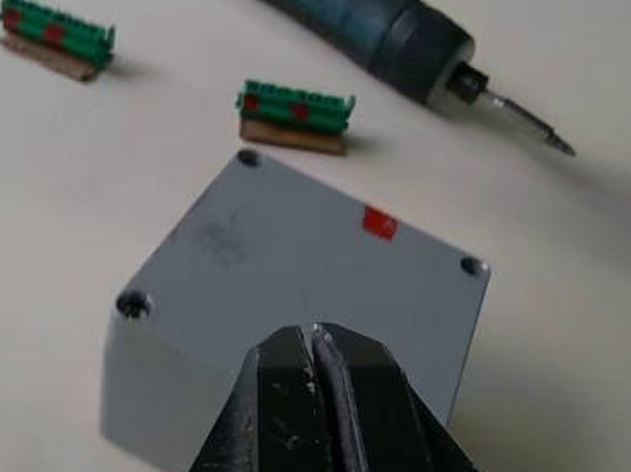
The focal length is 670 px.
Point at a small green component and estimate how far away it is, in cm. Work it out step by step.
Position in the image: (266, 103)
Opposite edges: (237, 99), (348, 116)
Apparent span = √((348 − 237)² + (116 − 99)²) = 112 px
True span ≈ 4.8 cm
Depth = focal length × true span / apparent span = 670 × 4.8 / 112 = 28.7 cm
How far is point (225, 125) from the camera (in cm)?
28.5
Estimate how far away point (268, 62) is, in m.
0.321
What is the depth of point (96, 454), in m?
0.184
